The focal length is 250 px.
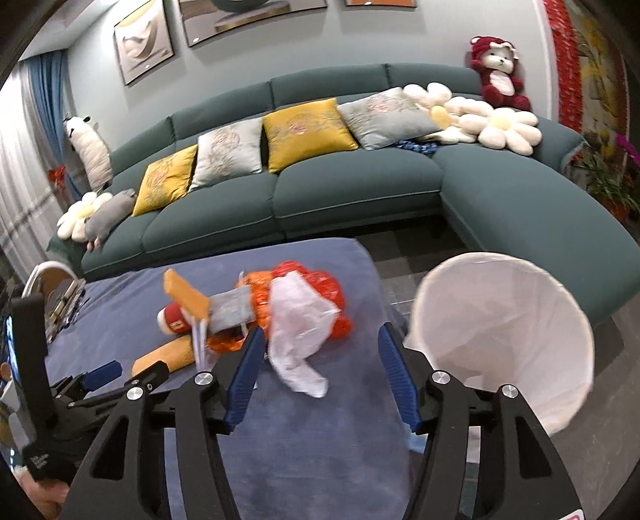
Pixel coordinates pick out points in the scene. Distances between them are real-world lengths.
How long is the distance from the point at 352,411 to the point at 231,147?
4.191ft

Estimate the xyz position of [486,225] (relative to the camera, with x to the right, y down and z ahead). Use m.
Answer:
(0.483, -0.129, 0.603)

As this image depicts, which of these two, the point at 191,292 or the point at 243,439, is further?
the point at 191,292

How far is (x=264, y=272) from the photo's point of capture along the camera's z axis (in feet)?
1.446

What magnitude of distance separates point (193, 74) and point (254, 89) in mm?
516

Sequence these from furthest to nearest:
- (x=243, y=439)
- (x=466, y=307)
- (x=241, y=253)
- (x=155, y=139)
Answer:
(x=155, y=139)
(x=241, y=253)
(x=466, y=307)
(x=243, y=439)

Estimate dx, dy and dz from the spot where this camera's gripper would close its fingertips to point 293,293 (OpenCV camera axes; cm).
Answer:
(-3.7, -0.7, 17.7)

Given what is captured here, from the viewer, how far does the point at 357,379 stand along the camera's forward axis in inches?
11.31

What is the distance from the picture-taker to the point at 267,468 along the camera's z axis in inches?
8.38

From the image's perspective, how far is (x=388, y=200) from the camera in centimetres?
91.8

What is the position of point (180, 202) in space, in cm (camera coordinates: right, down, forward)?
(-72.5, -34.2, 109.7)

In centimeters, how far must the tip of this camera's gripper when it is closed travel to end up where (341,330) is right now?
19.4

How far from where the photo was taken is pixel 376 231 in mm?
1251

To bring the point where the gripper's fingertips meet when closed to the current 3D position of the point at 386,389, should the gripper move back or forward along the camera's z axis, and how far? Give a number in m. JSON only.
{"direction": "forward", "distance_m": 0.140}

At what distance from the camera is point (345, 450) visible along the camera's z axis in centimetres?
22.1

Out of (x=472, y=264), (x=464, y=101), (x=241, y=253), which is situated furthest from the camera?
(x=464, y=101)

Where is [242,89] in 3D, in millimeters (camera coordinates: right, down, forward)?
(-492, -1119, 1190)

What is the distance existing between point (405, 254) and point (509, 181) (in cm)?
57.9

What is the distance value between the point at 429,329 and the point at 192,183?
1.320 m

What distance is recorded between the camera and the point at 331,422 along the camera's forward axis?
250mm

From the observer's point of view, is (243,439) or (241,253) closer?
(243,439)

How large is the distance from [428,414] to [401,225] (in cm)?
127.5

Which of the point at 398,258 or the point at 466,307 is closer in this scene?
the point at 466,307

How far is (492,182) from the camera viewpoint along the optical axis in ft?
2.264

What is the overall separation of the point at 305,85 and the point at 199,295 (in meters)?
1.401

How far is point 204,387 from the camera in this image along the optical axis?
67 millimetres

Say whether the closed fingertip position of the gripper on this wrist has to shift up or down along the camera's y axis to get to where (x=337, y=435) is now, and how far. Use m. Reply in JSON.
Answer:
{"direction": "down", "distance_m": 0.152}
